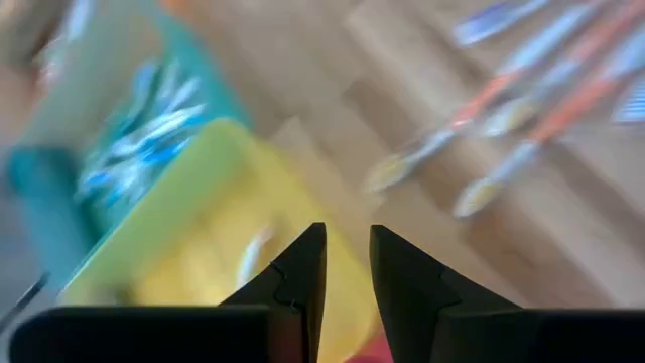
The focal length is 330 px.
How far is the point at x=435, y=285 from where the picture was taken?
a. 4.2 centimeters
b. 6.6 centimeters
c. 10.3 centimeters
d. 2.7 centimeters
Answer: b
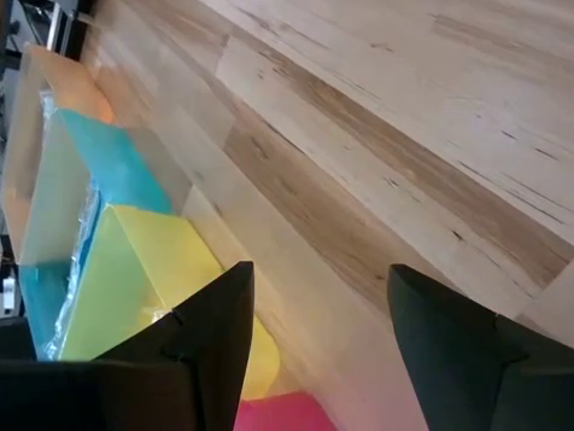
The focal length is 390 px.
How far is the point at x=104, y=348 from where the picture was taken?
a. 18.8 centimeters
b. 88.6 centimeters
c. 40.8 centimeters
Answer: c
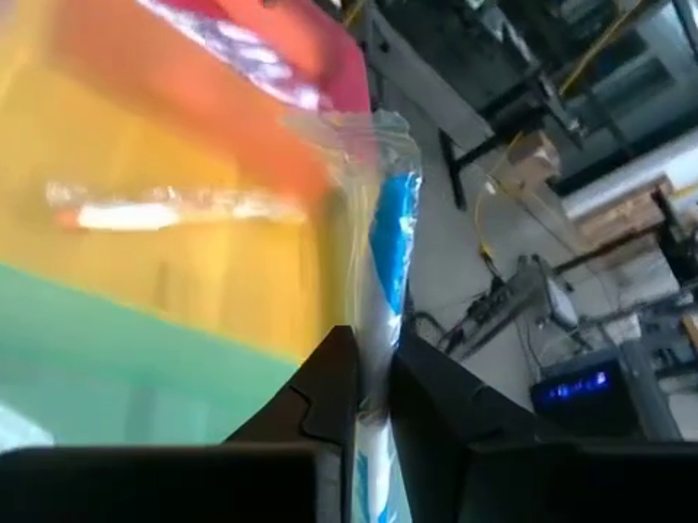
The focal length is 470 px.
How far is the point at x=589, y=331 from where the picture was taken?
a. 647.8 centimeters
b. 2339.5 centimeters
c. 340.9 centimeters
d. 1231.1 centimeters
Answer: c
